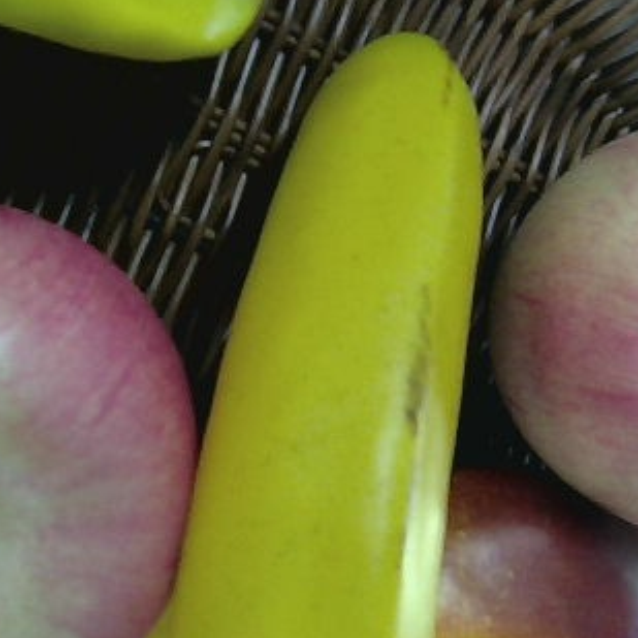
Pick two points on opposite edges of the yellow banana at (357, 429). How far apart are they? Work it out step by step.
Actual span ≈ 3.8 cm
Endpoints: (211, 414), (453, 440)
Span in pixels = √((453 − 211)² + (440 − 414)²) = 243 px
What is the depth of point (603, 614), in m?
0.182
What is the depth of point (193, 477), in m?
0.148
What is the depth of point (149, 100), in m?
0.196
